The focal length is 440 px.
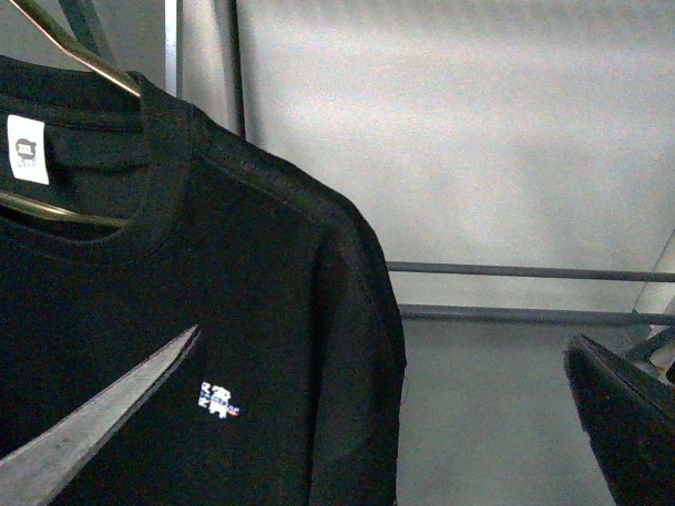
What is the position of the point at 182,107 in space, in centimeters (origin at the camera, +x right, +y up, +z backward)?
(-7.7, 7.2, -22.2)

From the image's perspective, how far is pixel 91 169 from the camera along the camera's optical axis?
24.7 cm

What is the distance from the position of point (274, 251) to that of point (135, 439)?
6.68 inches

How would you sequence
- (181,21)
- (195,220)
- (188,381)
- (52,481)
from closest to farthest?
(52,481)
(188,381)
(195,220)
(181,21)

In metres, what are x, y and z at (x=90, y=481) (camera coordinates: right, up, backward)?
(-0.035, -0.032, -0.061)

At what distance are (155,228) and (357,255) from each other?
0.361 feet

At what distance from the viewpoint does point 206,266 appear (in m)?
0.250

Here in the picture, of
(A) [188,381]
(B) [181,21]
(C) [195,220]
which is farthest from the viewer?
(B) [181,21]

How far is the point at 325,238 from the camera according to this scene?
0.757ft

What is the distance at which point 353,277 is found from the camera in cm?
23.6

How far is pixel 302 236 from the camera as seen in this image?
23.1 cm

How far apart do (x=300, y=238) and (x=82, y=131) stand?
134 millimetres

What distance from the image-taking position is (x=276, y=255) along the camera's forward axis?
0.784 feet

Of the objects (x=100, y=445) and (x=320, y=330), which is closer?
(x=100, y=445)

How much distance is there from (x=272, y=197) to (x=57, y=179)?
130 mm

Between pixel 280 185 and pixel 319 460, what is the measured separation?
17.2 cm

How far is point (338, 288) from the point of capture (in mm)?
240

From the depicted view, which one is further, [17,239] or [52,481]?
[17,239]

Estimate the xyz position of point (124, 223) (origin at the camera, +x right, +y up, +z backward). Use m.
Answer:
(-0.117, 0.016, -0.244)

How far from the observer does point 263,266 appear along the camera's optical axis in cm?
24.4

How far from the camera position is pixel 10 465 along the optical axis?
6.0cm

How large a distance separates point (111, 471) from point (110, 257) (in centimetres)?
21.4

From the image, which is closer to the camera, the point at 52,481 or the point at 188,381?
the point at 52,481
